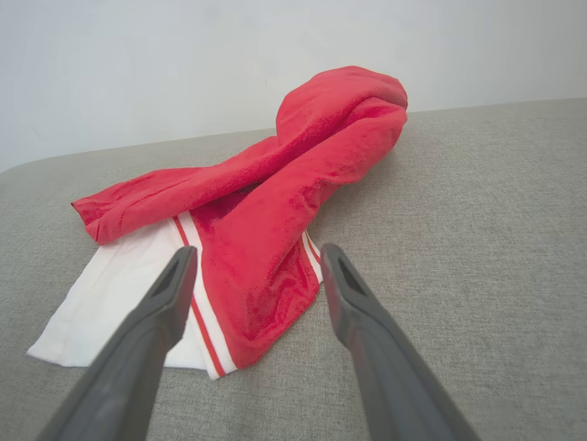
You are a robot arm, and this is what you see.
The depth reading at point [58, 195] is 346 millimetres.
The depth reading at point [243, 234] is 191 millimetres.
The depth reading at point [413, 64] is 537 millimetres.
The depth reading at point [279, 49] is 546 millimetres.
